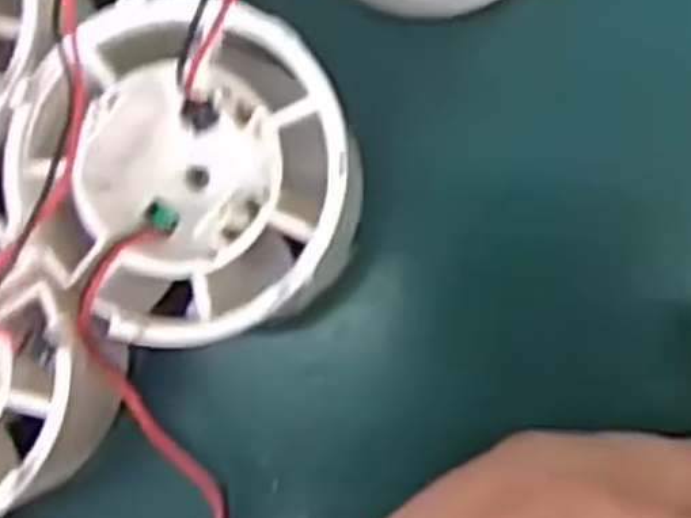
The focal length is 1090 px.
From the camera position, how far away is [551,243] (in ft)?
0.936

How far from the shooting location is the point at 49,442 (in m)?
0.166

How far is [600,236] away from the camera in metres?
0.288

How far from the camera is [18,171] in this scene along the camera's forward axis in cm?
16.8

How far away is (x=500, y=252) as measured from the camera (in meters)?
0.282

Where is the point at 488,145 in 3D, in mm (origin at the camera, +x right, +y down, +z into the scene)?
(36, -28, 269)

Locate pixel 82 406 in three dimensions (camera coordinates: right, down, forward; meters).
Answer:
(-0.041, 0.023, 0.171)

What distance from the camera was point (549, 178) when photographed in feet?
0.922

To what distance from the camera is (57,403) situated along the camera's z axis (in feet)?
0.542

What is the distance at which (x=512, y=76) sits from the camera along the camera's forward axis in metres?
0.268

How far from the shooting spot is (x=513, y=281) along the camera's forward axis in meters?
0.284
